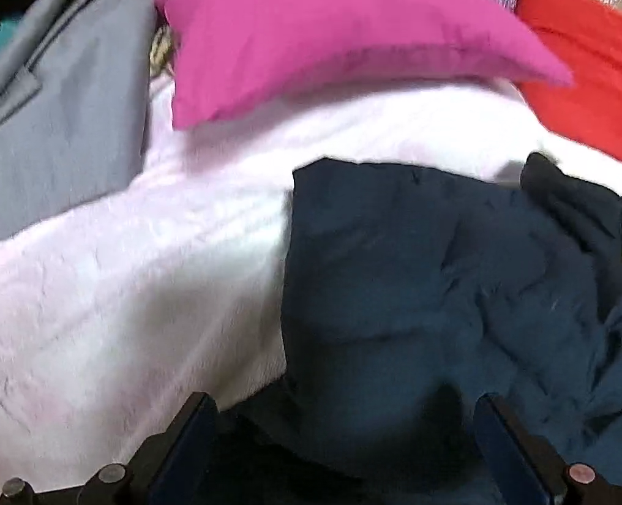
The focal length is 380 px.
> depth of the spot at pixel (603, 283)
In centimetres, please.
15.8 cm.
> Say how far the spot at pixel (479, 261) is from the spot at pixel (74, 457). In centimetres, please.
24.5 cm.
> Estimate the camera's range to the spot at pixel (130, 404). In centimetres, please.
17.9 cm.
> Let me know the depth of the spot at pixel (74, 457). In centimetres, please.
15.6 cm.
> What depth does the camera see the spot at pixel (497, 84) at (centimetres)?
41.5 cm.
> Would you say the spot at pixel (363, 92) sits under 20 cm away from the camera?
Nope.
